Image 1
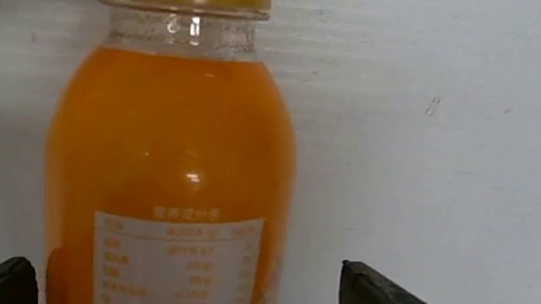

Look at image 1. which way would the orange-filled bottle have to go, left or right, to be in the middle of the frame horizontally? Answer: right
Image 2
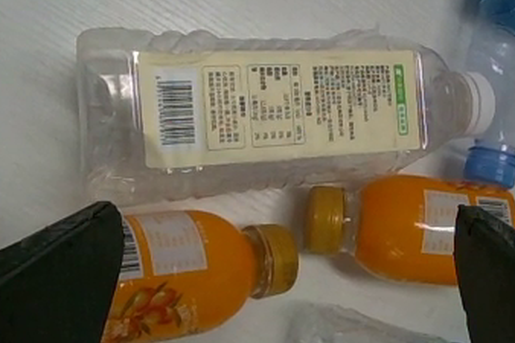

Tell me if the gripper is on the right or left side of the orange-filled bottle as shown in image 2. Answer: left
